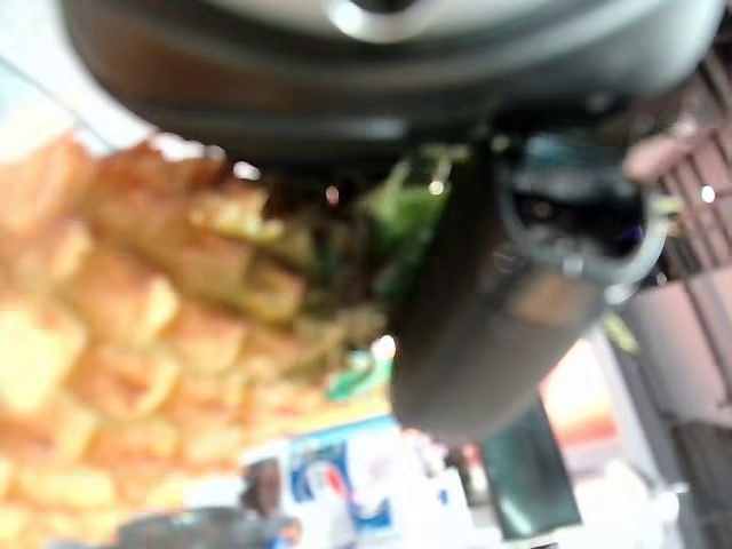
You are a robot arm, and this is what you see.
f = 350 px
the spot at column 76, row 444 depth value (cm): 7.3
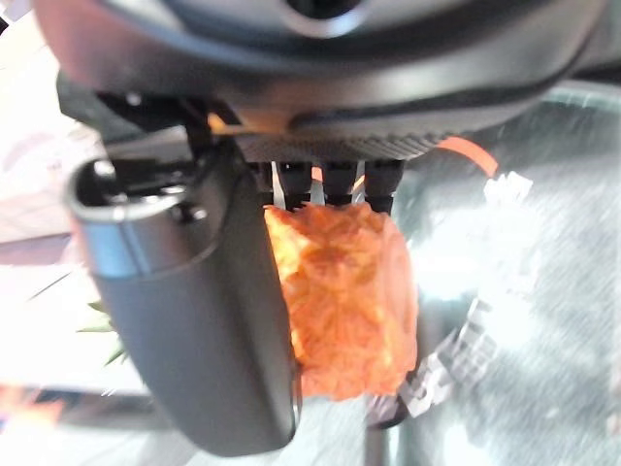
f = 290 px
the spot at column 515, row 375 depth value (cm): 14.5
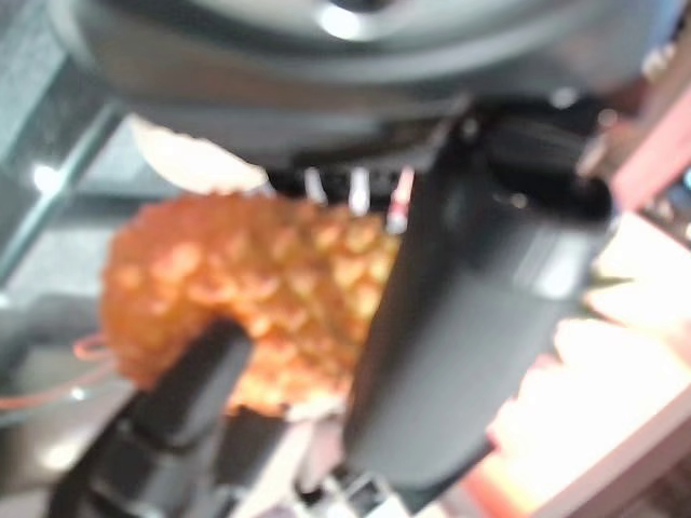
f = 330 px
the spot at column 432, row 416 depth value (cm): 8.0
